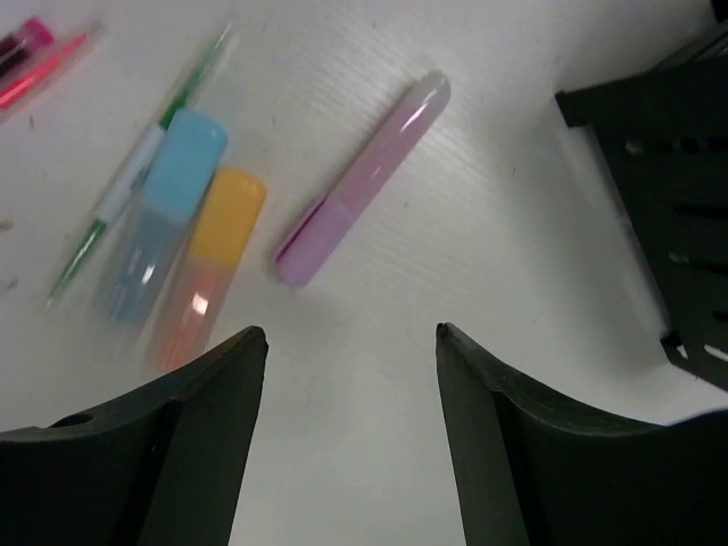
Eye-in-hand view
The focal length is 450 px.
For the orange-capped highlighter seen at column 233, row 204 to be kept by the crop, which half of the frame should be trimmed off, right or left?

right

Cutting the print down the middle and keeping only the right piece, would you still have most of the orange-capped highlighter seen at column 233, row 204?

no

